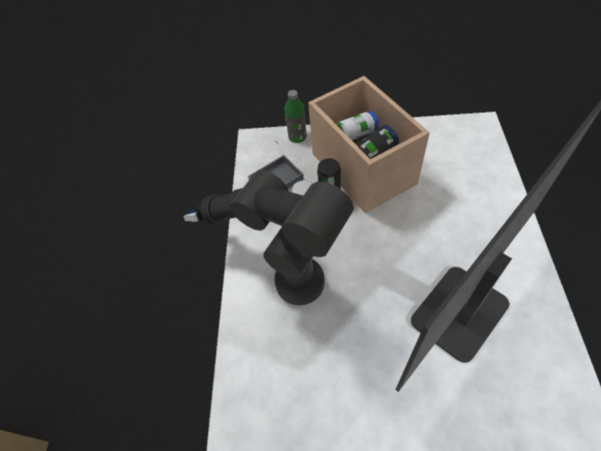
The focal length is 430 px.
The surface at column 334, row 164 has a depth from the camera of 49.0 inches.
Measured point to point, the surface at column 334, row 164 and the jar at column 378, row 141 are 5.4 inches apart.
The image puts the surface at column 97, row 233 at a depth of 95.9 inches.
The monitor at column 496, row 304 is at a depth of 43.4 inches.
